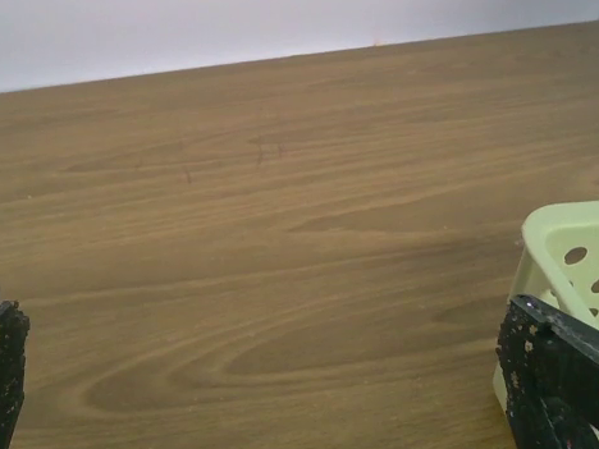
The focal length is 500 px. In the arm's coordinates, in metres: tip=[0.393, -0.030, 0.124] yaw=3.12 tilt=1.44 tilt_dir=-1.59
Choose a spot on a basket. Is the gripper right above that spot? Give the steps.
Basket: pixel (597, 255)
Going straight down, the gripper lands: below the image
Gap right in the image ≈ 0.110 m
Gap up in the image ≈ 0.057 m
Image right, in the arm's axes = (cos(yaw), sin(yaw)) = (cos(3.12), sin(3.12)) = (-1.000, 0.022)
Image up, in the arm's axes = (-sin(yaw), cos(yaw)) = (-0.022, -1.000)
Move = gap right × image right + gap up × image up = 0.110 × (-1.000, 0.022) + 0.057 × (-0.022, -1.000) = (-0.111, -0.055) m
Goal = tip + move = (0.393, -0.030) + (-0.111, -0.055) = (0.282, -0.085) m
Length of the move = √((-0.111)² + (-0.055)²) = 0.124 m
Lined up (within 0.02 m)? 0.124 ≥ 0.02, so no
